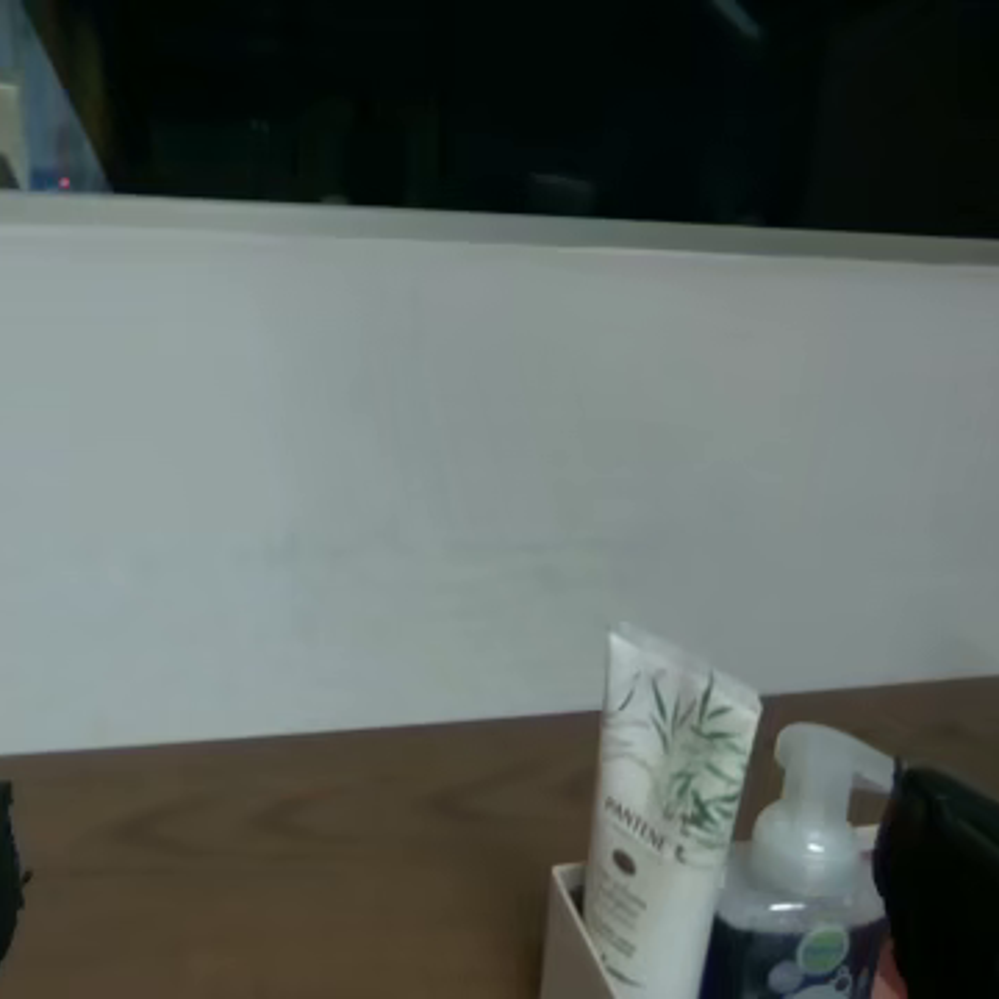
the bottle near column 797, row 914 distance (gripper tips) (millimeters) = 337
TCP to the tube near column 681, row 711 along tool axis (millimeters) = 195
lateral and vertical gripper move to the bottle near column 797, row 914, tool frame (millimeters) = right: 151, down: 240
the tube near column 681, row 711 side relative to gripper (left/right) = right
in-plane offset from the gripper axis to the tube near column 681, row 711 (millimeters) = right: 94, down: 145
